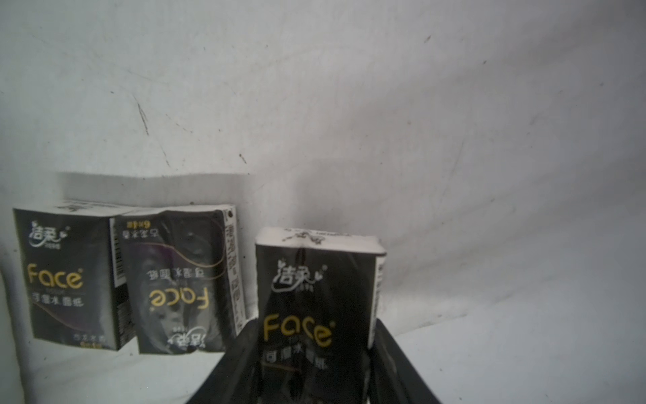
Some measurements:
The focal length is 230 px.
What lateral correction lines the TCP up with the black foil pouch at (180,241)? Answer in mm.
Left by 58 millimetres
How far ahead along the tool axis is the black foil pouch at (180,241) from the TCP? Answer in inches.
About 0.6 inches
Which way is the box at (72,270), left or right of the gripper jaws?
Left
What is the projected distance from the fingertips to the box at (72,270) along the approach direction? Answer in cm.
About 1.3 centimetres
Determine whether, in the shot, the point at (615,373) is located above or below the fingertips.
Below
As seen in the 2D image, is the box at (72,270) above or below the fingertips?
Above
